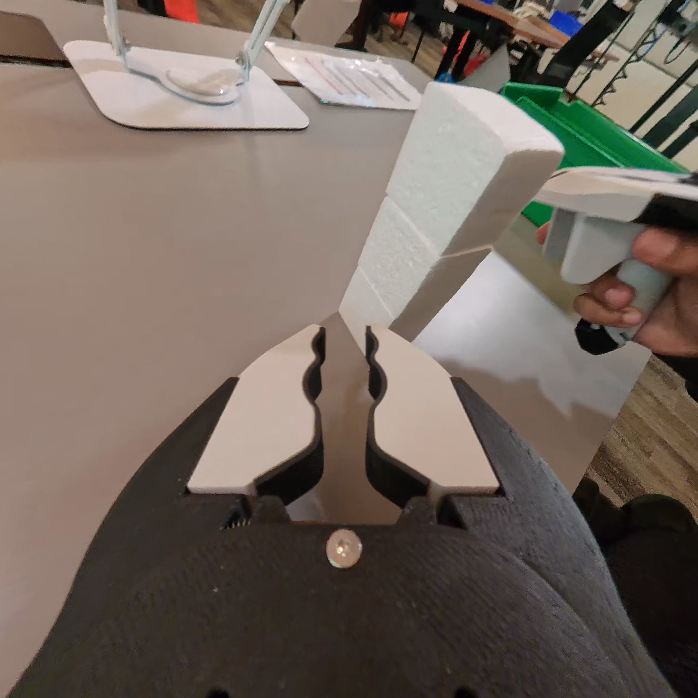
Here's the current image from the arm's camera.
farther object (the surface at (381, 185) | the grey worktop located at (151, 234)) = The surface at (381, 185).
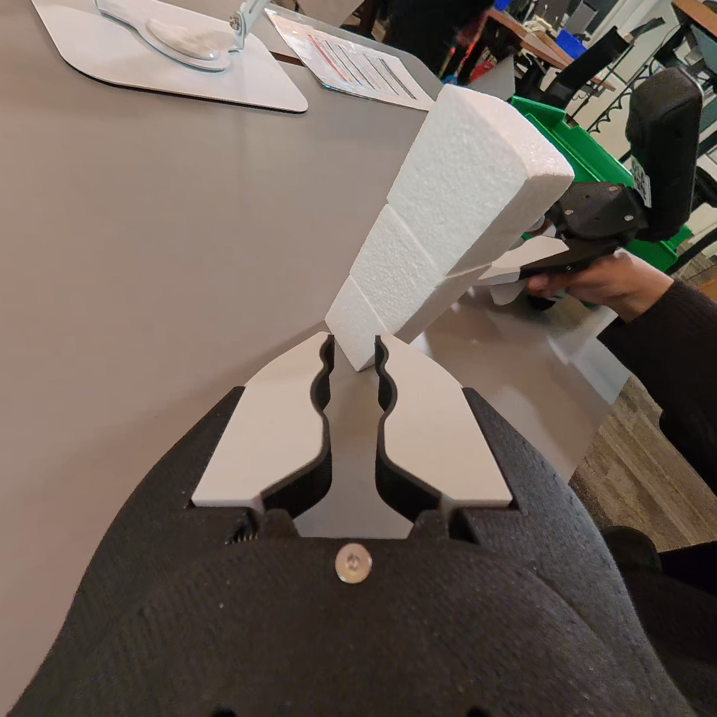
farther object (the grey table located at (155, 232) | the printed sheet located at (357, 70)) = The printed sheet.
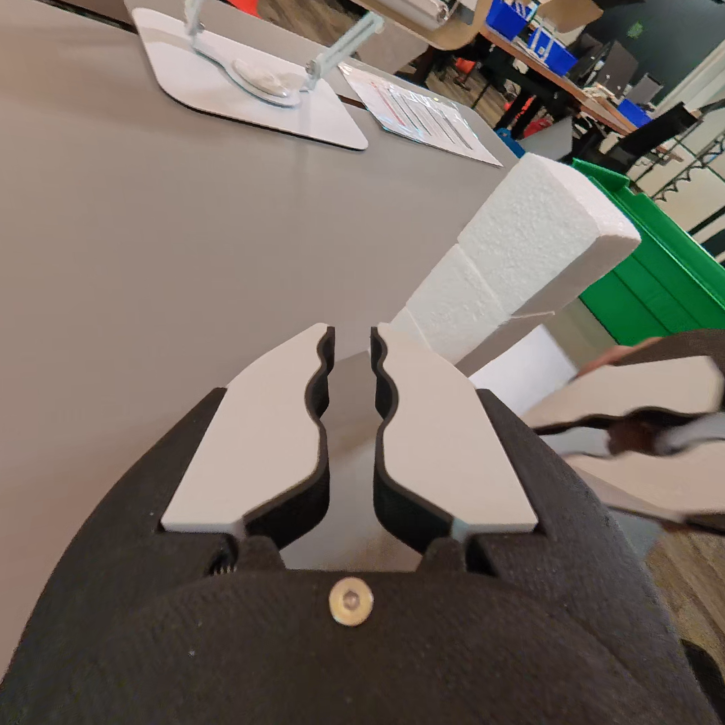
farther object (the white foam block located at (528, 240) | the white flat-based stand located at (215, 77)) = The white flat-based stand.
